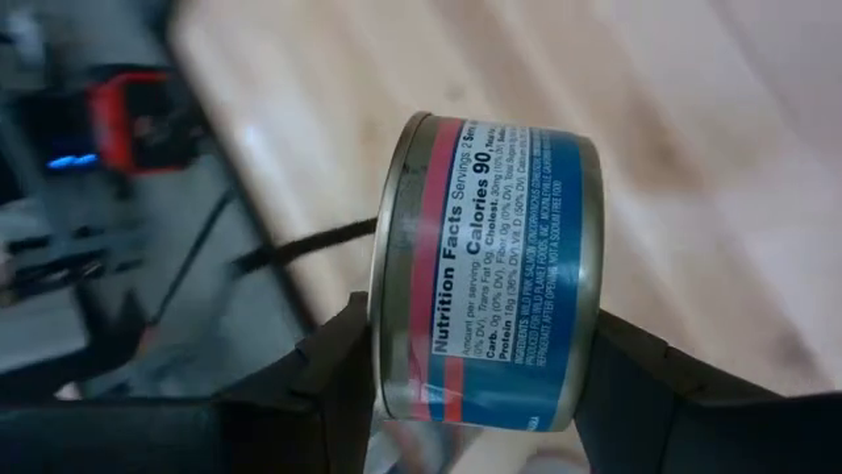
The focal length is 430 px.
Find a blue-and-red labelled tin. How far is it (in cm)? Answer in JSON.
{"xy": [494, 269], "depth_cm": 8.0}
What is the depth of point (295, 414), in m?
0.050
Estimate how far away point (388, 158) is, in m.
0.357
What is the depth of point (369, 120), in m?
0.359
